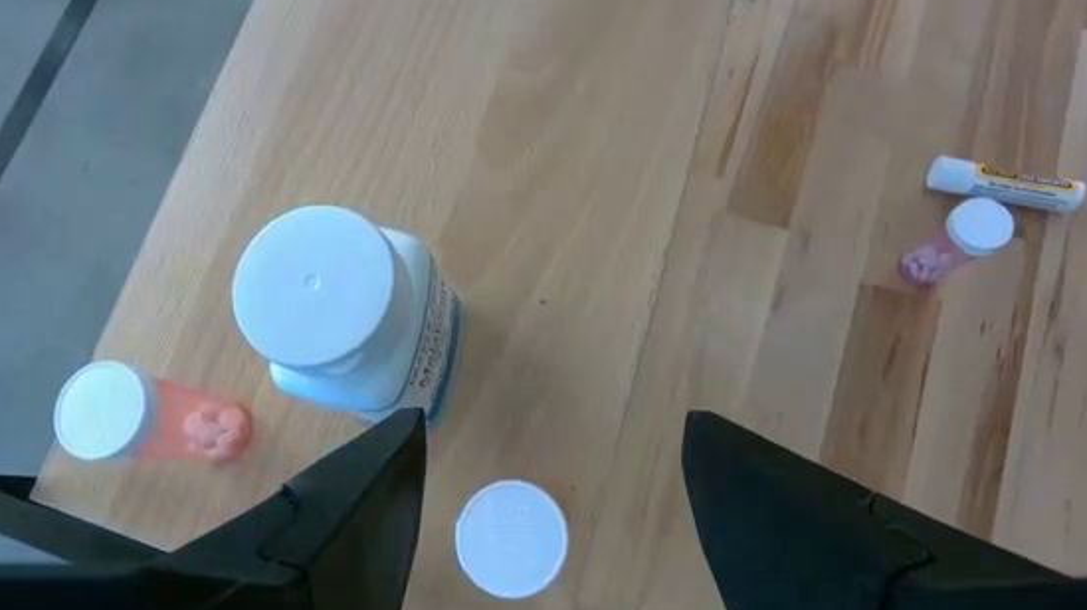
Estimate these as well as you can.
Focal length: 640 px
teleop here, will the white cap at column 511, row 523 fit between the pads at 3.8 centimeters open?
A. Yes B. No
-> A. Yes
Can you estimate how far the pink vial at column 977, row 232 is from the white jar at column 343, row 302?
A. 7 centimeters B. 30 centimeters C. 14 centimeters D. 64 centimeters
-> B. 30 centimeters
